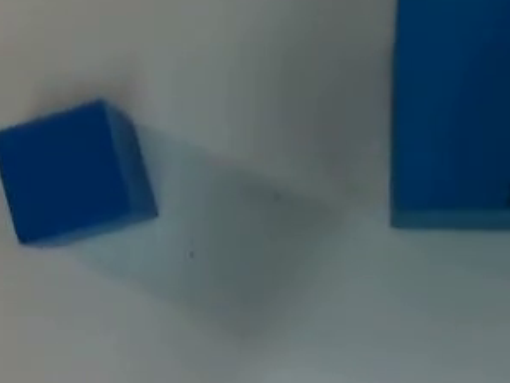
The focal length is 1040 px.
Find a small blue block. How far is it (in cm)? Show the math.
Pixel: (72, 170)
Endpoints: (6, 192), (141, 155)
Size in pixels = √((141 − 6)² + (192 − 155)²) = 140 px
True size ≈ 3.6 cm
Depth = focal length × true size ÷ size in pixels = 1040 × 3.6 ÷ 140 = 26.7 cm
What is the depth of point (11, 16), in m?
0.279
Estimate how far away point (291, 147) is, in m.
0.272
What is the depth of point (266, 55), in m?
0.275
